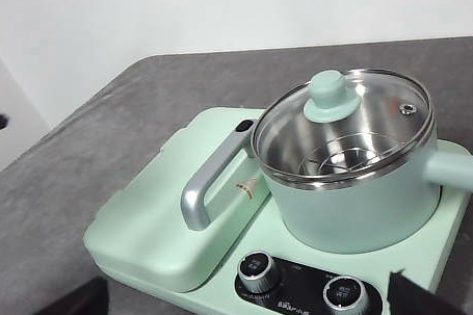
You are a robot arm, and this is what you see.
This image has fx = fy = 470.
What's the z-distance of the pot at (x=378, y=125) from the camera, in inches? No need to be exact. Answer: 15
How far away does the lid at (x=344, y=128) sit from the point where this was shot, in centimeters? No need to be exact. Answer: 39
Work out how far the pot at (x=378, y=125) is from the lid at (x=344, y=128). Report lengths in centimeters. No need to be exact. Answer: 3
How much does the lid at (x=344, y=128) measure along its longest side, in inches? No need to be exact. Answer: 6
